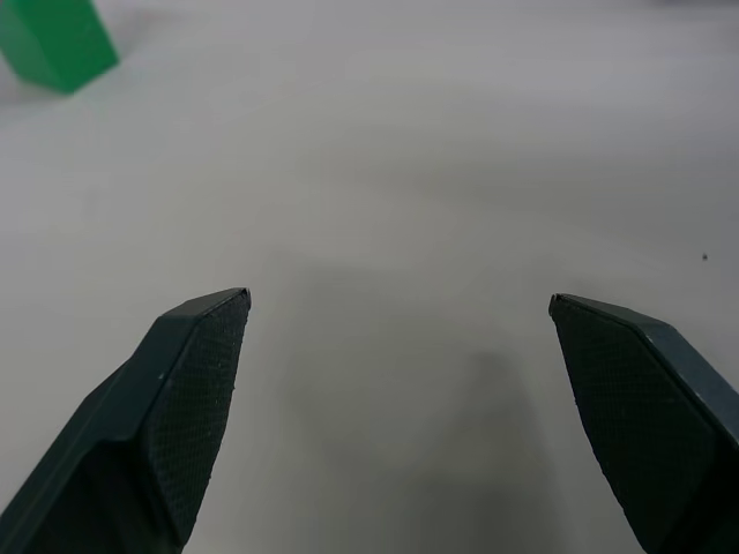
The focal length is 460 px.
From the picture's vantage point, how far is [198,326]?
0.07 m

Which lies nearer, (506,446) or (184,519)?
(184,519)

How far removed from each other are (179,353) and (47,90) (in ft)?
0.74

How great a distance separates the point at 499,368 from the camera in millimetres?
104

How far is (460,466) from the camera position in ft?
0.30

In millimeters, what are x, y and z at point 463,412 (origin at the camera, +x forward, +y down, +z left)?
(99, 29, -20)

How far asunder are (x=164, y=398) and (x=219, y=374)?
21 millimetres

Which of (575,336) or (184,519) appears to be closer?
(184,519)

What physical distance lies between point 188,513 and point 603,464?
0.223 feet

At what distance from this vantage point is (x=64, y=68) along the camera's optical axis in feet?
0.70

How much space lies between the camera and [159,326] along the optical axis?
0.07m

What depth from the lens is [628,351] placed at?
0.240ft

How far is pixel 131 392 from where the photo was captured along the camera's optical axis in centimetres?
6.0

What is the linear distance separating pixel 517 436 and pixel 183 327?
2.70 inches

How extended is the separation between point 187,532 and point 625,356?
0.07m

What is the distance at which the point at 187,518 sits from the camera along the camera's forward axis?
6.6 cm

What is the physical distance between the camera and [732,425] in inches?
2.23

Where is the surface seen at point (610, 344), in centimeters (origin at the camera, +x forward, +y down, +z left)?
(7.8, 1.1, -4.2)

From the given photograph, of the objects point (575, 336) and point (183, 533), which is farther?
point (575, 336)

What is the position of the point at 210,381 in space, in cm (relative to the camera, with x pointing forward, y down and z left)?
(7.7, 1.7, 2.7)
